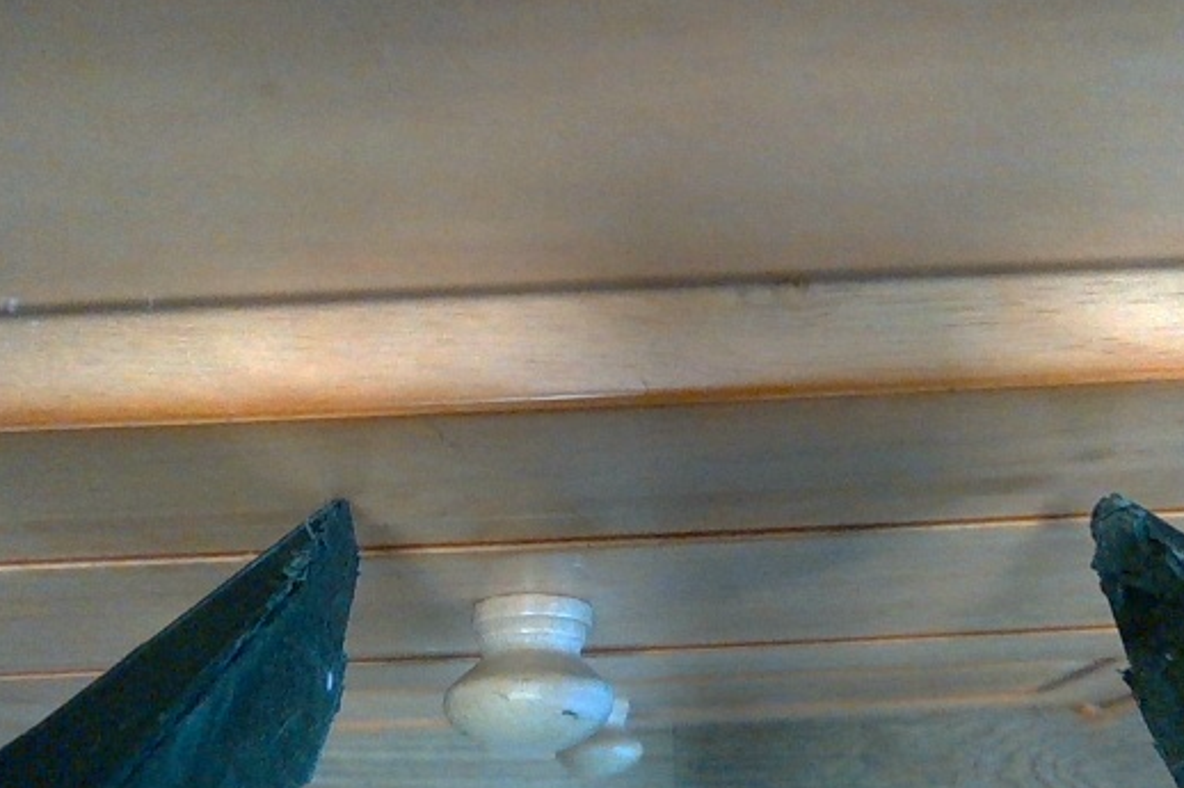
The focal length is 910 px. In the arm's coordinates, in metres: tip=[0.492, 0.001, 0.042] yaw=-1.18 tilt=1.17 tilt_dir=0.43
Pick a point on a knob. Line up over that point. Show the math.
Knob: pixel (526, 674)
Where the gripper would land: (707, 521)
Gap right in the image ~ -0.023 m
Gap up in the image ~ -0.011 m
Image right, in the arm's axes = (cos(yaw), sin(yaw)) = (cos(-1.18), sin(-1.18)) = (0.381, -0.925)
Image up, in the arm's axes = (-sin(yaw), cos(yaw)) = (0.925, 0.381)
Move = gap right * image right + gap up * image up = -0.023 * (0.381, -0.925) + (-0.011) * (0.925, 0.381) = (-0.019, 0.017) m
Goal = tip + move = (0.492, 0.001) + (-0.019, 0.017) = (0.473, 0.018) m
Distance to move = sqrt((-0.019)**2 + 0.017**2) = 0.025 m
Lined up before moving (within 0.02 m)? 0.025 >= 0.02, so no
